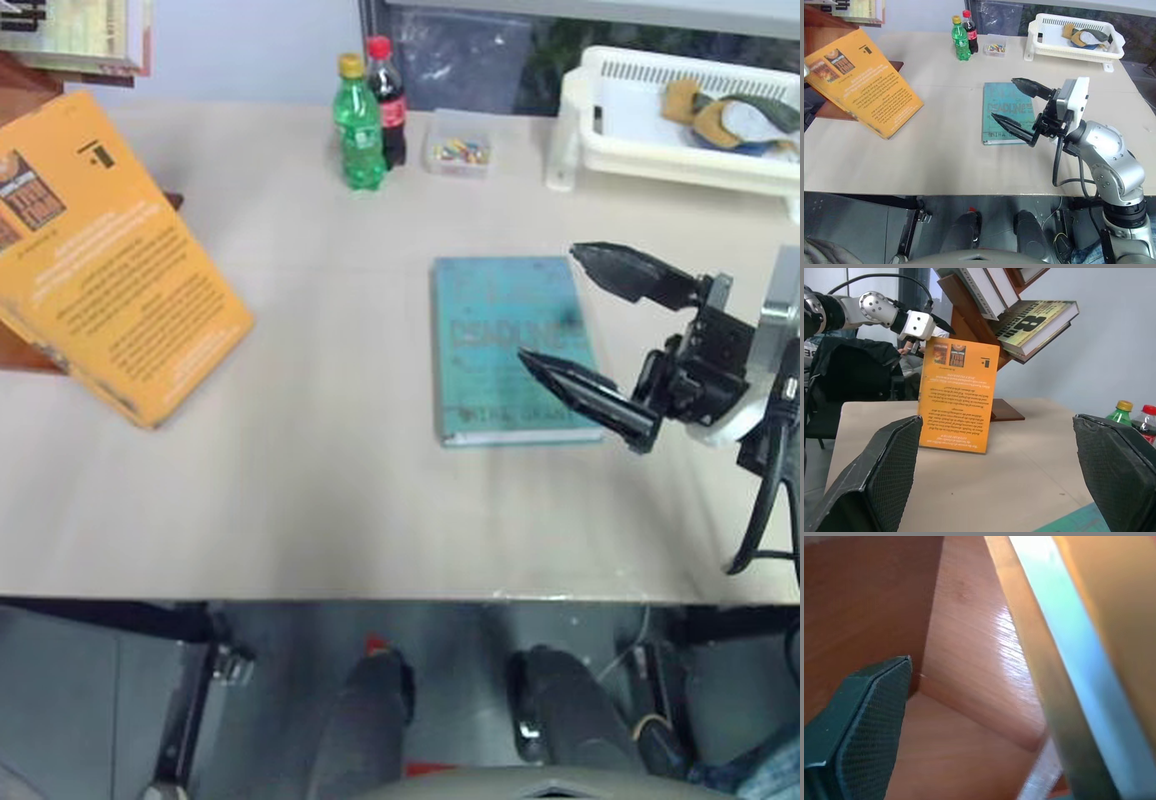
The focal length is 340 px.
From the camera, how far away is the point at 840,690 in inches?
3.10

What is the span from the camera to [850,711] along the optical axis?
2.79 inches

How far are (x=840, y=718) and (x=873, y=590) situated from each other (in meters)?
0.141

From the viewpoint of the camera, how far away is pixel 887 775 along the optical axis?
0.278 feet

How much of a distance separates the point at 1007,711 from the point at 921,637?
0.322 feet

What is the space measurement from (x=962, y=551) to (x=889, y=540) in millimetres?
66

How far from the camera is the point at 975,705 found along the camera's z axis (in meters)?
0.311

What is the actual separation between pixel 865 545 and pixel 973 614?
110 millimetres

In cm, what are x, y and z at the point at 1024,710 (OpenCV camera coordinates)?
(3.8, 3.5, 29.0)

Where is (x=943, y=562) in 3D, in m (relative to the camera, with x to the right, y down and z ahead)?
(-0.027, -0.079, 0.249)

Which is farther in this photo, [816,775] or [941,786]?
[941,786]

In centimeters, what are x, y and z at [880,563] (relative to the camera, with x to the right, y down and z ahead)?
(-5.6, -5.9, 18.8)

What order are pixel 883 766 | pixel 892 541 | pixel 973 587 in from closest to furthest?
pixel 883 766, pixel 892 541, pixel 973 587

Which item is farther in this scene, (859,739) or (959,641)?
(959,641)

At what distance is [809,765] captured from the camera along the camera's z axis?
61 millimetres

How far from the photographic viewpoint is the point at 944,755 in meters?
0.285

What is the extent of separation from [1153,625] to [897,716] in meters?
0.066

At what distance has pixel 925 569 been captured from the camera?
0.235 metres

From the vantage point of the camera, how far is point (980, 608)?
258mm

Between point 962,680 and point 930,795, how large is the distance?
0.098 m

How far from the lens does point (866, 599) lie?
0.193 metres

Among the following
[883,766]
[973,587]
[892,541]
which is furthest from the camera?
[973,587]

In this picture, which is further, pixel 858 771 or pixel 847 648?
pixel 847 648
